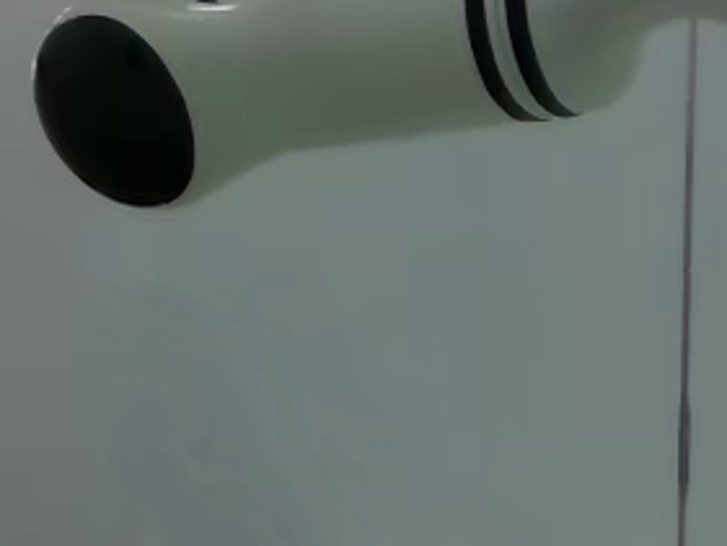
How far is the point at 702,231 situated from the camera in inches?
30.94

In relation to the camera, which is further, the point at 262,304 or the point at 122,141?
the point at 262,304

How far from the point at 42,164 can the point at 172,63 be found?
0.995 ft

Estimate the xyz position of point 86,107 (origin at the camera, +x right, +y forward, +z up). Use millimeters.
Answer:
(-89, 518, 53)

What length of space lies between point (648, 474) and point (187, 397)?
0.783 ft

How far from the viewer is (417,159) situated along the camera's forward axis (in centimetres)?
78.9

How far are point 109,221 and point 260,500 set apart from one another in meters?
0.16

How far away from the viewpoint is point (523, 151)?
31.00 inches

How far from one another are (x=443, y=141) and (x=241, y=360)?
150 mm

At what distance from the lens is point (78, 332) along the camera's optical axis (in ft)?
2.62

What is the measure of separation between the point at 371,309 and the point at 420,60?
1.067 ft

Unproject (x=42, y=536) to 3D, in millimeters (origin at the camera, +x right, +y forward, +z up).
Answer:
(-163, 800, -135)

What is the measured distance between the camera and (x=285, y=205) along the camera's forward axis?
2.600 ft

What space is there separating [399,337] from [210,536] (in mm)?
141

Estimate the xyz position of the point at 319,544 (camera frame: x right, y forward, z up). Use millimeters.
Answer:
(-23, 797, -139)

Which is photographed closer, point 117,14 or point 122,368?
point 117,14

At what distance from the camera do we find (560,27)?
1.502 feet

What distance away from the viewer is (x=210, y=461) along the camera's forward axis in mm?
797

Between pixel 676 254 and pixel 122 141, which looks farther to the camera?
pixel 676 254

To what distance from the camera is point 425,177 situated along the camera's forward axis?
790 mm

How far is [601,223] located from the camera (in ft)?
2.58
